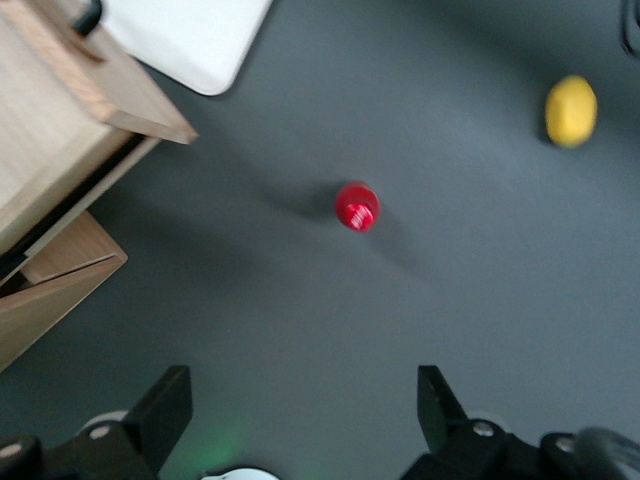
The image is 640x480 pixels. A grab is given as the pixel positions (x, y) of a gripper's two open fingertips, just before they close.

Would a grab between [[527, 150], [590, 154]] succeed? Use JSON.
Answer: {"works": false, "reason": "slips"}

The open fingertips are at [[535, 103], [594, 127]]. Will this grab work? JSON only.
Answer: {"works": true}

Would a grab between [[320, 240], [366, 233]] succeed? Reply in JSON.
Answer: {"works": false, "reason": "slips"}

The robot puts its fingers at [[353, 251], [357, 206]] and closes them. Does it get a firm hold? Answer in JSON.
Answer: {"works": false, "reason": "finger_hits_object"}

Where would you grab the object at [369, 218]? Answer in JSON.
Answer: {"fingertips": [[356, 235], [358, 187]]}

